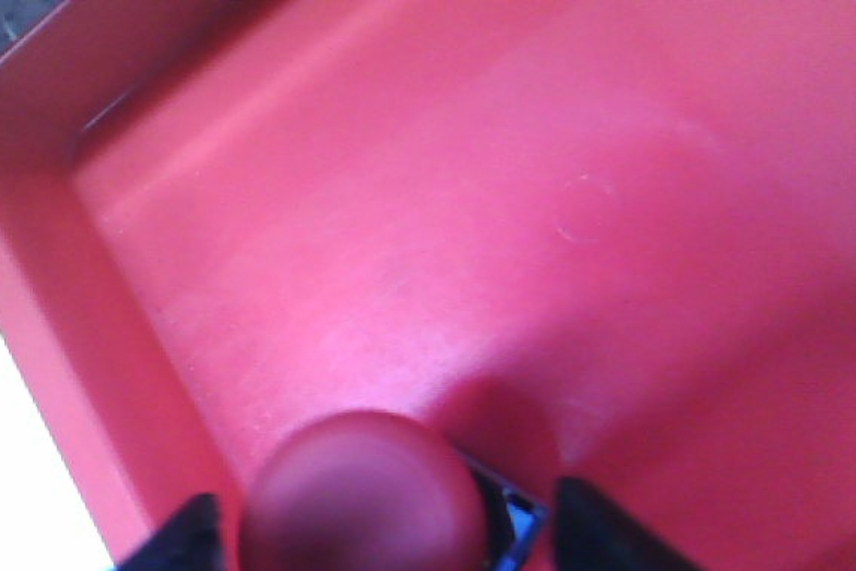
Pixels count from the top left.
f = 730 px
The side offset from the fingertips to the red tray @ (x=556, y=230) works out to 3.9 centimetres to the right.
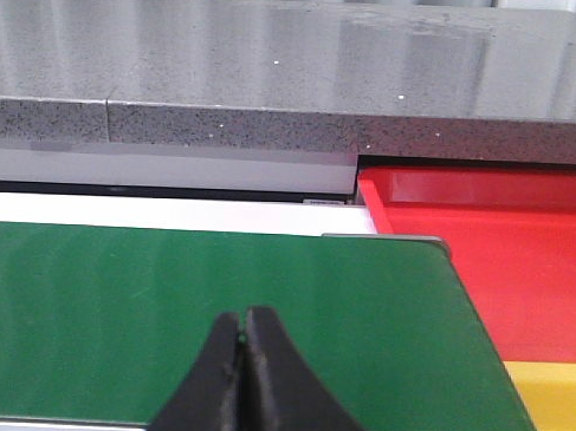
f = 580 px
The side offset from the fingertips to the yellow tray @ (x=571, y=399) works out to 17.4 centimetres to the right.
